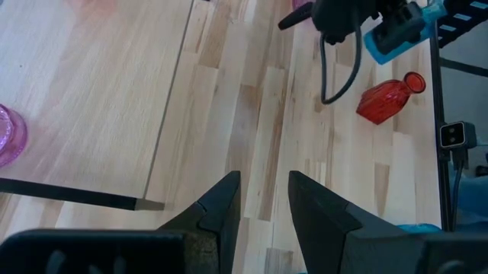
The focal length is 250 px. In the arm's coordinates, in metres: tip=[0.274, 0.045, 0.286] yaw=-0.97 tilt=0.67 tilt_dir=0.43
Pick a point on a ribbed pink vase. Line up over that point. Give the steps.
Ribbed pink vase: pixel (12, 124)
Spot straight below the gripper: (228, 207)
Offset right in the image ≈ -0.211 m
Offset up in the image ≈ 0.067 m
Image right, in the arm's axes = (cos(yaw), sin(yaw)) = (cos(-0.97), sin(-0.97)) = (0.565, -0.825)
Image up, in the arm's axes = (-sin(yaw), cos(yaw)) = (0.825, 0.565)
Move = offset right × image right + offset up × image up = -0.211 × (0.565, -0.825) + 0.067 × (0.825, 0.565) = (-0.064, 0.212) m
New position = tip + move = (0.274, 0.045) + (-0.064, 0.212) = (0.210, 0.257) m
Length of the move = √((-0.064)² + 0.212²) = 0.221 m
Lined up before moving (within 0.02 m)? 0.221 ≥ 0.02, so no
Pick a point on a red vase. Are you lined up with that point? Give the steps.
Red vase: pixel (385, 98)
Spot straight below the gripper: (228, 207)
Offset right in the image ≈ 0.264 m
Offset up in the image ≈ 0.179 m
Image right, in the arm's axes = (cos(yaw), sin(yaw)) = (cos(-0.97), sin(-0.97)) = (0.565, -0.825)
Image up, in the arm's axes = (-sin(yaw), cos(yaw)) = (0.825, 0.565)
Move = offset right × image right + offset up × image up = 0.264 × (0.565, -0.825) + 0.179 × (0.825, 0.565) = (0.297, -0.117) m
New position = tip + move = (0.274, 0.045) + (0.297, -0.117) = (0.571, -0.072) m
Length of the move = √(0.297² + (-0.117)²) = 0.319 m
Lined up (within 0.02 m)? 0.319 ≥ 0.02, so no
